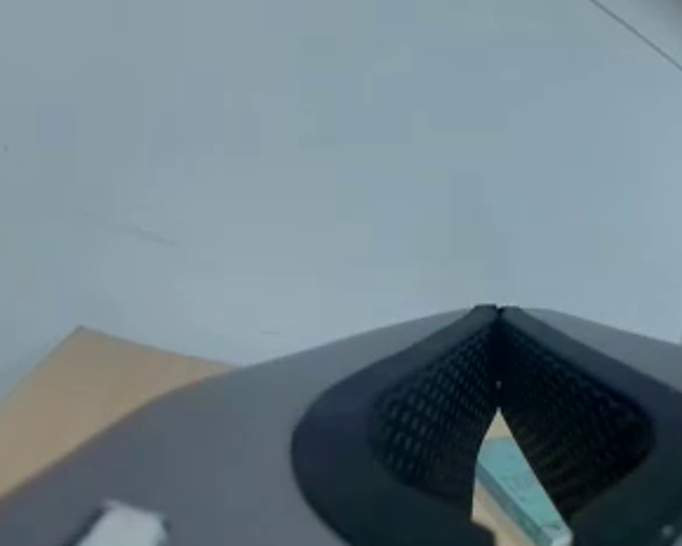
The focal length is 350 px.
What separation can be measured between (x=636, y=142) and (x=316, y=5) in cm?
123.3

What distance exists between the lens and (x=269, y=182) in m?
0.818

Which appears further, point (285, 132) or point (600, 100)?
point (600, 100)

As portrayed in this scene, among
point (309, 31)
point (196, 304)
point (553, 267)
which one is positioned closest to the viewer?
point (309, 31)

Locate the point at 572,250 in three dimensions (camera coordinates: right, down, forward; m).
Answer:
(0.732, -0.031, 1.007)

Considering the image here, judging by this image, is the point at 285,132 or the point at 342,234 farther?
the point at 342,234

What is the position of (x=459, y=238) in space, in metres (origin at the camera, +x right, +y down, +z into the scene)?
(0.308, -0.081, 0.923)

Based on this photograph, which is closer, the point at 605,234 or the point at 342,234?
the point at 342,234

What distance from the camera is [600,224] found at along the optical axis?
1.007m

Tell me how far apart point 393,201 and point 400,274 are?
0.606ft

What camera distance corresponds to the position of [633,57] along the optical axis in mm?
868

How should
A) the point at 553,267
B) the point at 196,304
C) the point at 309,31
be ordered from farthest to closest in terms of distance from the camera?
1. the point at 553,267
2. the point at 196,304
3. the point at 309,31

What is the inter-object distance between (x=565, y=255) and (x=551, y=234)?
101mm

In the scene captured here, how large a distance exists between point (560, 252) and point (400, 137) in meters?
0.644

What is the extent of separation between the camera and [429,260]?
0.921 meters

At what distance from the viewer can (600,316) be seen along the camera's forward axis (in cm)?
110.0

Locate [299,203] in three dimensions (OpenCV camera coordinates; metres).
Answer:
(-0.096, -0.152, 0.839)

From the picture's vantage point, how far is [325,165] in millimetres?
824

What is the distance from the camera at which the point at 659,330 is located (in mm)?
1213

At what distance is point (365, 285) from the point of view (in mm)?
911

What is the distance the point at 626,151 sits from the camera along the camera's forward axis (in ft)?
3.151

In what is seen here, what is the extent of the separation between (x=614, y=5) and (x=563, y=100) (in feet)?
1.845

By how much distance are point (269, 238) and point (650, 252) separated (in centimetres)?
138.8
